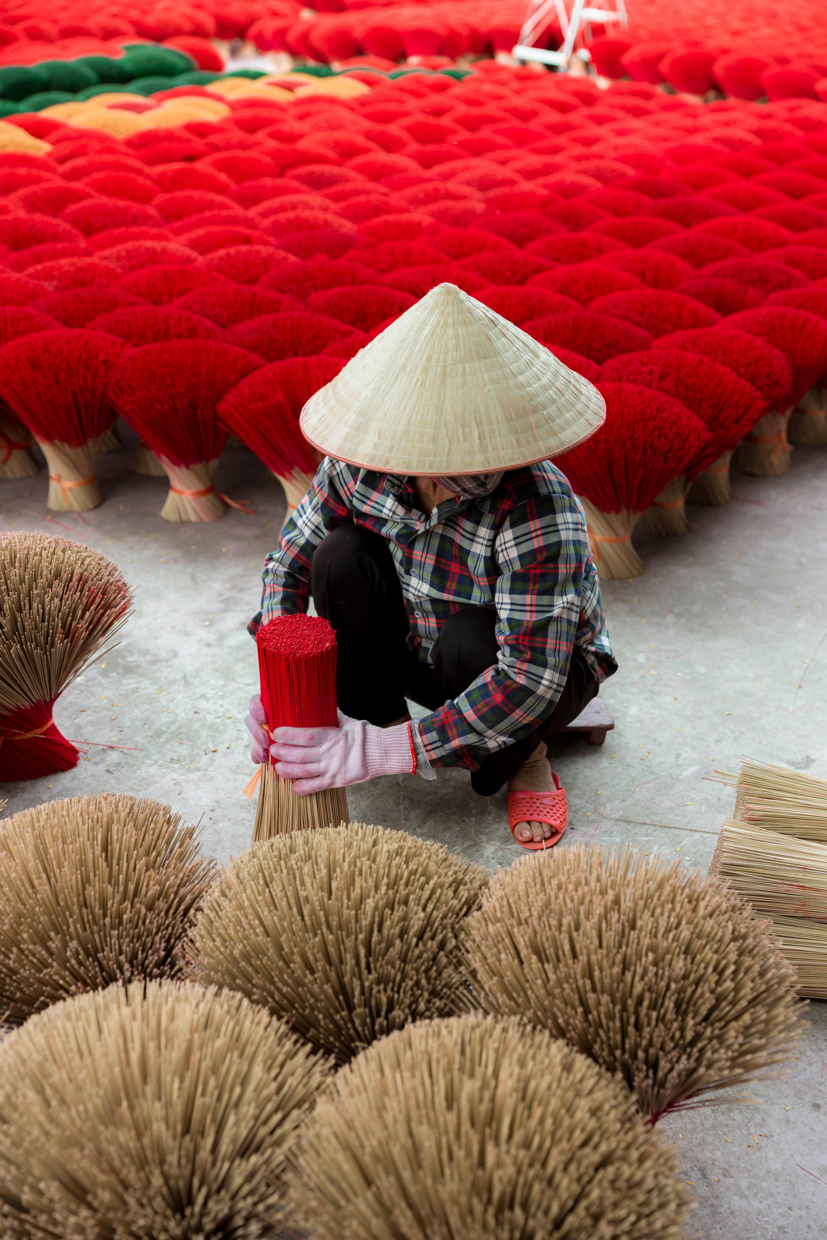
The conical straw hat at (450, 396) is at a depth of 6.2 ft.
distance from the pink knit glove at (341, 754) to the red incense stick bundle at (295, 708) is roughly 0.3 ft
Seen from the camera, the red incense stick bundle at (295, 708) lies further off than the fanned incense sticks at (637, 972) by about 1.2 ft.
